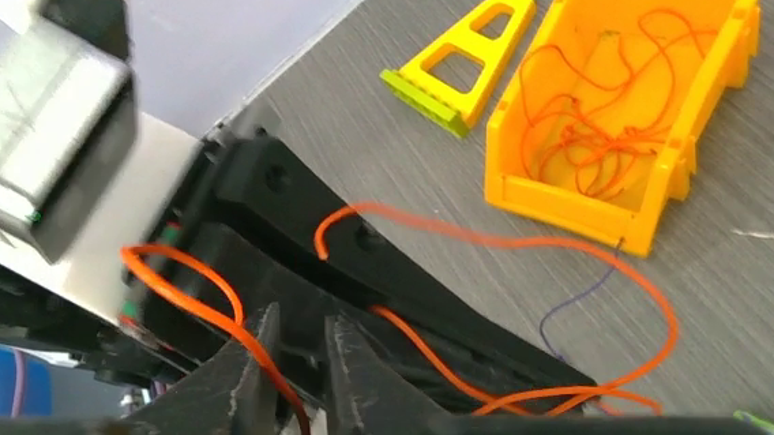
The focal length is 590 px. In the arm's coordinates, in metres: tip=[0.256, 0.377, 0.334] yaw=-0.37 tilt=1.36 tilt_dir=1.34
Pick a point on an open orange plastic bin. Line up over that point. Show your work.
Open orange plastic bin: at (616, 102)
Spot straight below the gripper: (317, 329)
Offset right in the picture ≈ 0.085 m
Offset up in the picture ≈ 0.245 m
Picture right, in the arm's axes = (cos(yaw), sin(yaw)) = (cos(-0.37), sin(-0.37)) = (0.932, -0.362)
Picture up, in the arm's axes = (-sin(yaw), cos(yaw)) = (0.362, 0.932)
Move = offset right * picture right + offset up * picture up = 0.085 * (0.932, -0.362) + 0.245 * (0.362, 0.932) = (0.168, 0.198) m
Goal = tip + move = (0.256, 0.377) + (0.168, 0.198) = (0.424, 0.575) m
Length of the move = sqrt(0.168^2 + 0.198^2) = 0.260 m
Lined up before the move (within 0.02 m)? 0.260 >= 0.02, so no
